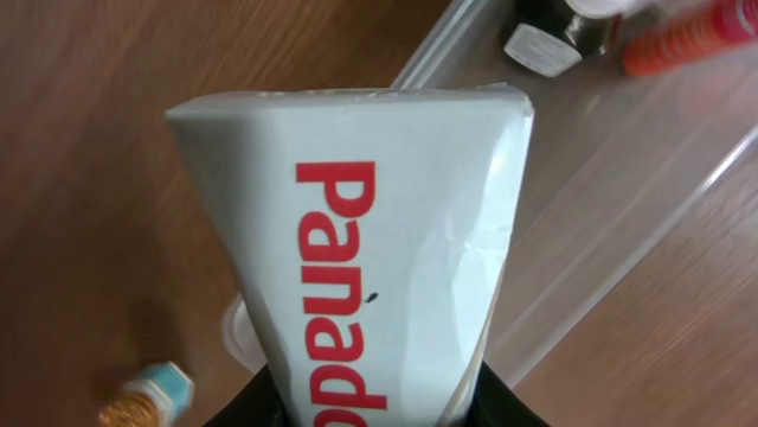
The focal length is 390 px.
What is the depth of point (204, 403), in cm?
32.9
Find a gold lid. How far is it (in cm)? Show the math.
Position in the image: (130, 410)
Edges: (101, 409), (158, 409)
Span in pixels = 158 - 101 = 57 px
Actual span ≈ 4.1 cm
Depth = focal length · actual span / span in pixels = 390 · 4.1 / 57 = 28.1 cm
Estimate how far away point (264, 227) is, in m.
0.060
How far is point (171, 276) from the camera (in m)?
0.316
